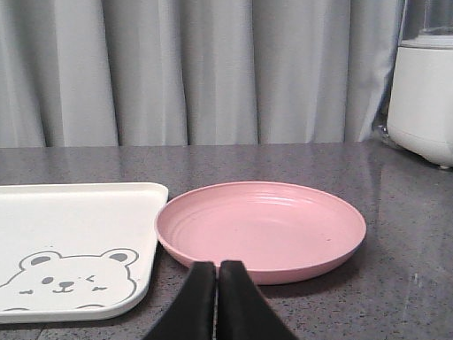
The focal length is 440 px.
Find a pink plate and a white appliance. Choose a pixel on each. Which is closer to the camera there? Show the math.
Pink plate: pixel (290, 232), depth ≈ 44.0 cm
White appliance: pixel (445, 104), depth ≈ 58.8 cm
Compare the depths: 44.0 < 58.8
Closer: pink plate
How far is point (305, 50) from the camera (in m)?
0.761
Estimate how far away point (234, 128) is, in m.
0.799
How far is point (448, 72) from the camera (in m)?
0.580
